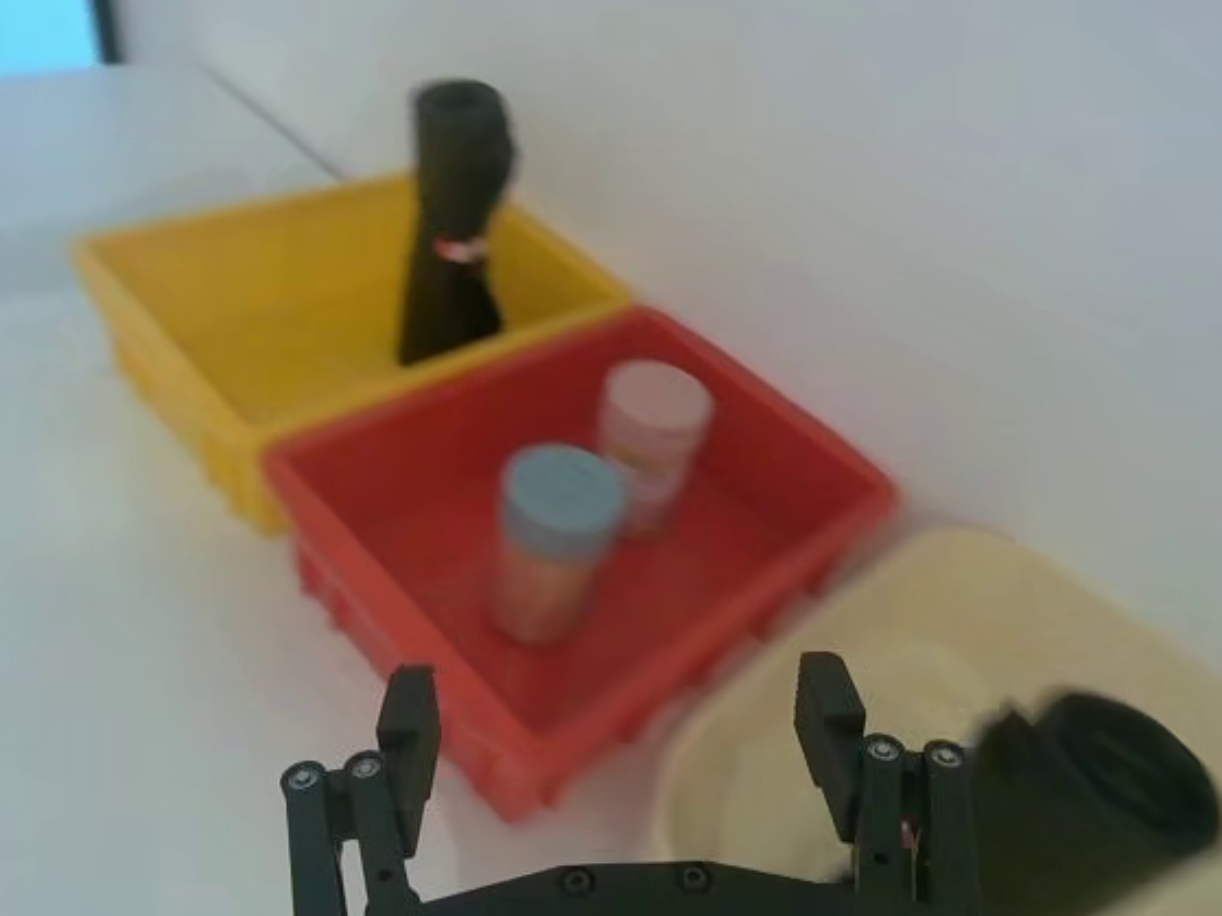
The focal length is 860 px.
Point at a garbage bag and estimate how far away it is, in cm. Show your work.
Location: (1105, 816)
Opposite edges: (1041, 704), (1122, 893)
Span in pixels = √((1122 − 1041)² + (893 − 704)²) = 206 px
Actual span ≈ 4.8 cm
Distance from the camera = focal length × actual span / span in pixels = 860 × 4.8 / 206 = 20.0 cm
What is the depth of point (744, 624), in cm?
33.8
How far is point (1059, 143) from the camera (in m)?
0.32
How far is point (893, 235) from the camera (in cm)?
37.8
